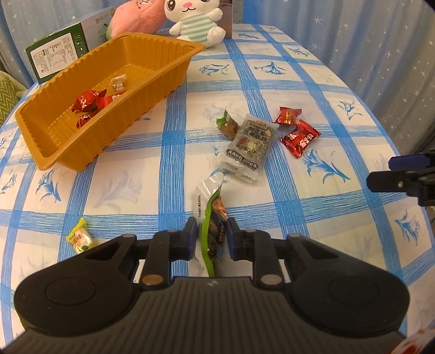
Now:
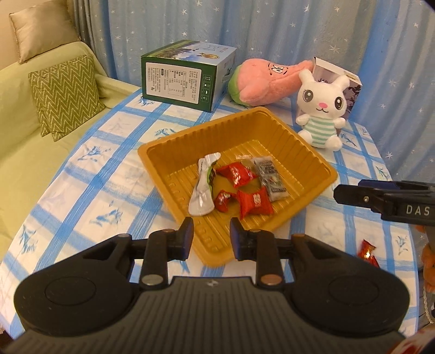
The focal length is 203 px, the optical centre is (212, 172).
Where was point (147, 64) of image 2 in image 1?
[32, 52]
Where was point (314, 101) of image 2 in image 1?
[178, 6]
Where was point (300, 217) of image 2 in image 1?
[178, 106]
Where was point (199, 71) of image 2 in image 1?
[69, 34]
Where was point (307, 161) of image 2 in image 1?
[172, 53]
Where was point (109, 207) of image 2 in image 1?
[10, 176]
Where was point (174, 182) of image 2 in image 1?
[52, 129]
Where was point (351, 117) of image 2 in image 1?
[255, 21]
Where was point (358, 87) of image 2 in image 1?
out of view
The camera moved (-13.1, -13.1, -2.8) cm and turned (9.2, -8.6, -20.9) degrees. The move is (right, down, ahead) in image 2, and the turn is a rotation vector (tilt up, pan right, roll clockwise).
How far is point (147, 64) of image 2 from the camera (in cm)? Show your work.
Same point in image 1: (32, 52)
Lens distortion: too large to triangulate
Estimated depth: about 44.7 cm
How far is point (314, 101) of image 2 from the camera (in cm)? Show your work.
Same point in image 1: (178, 6)
Lens distortion: too large to triangulate
Estimated depth: about 39.5 cm
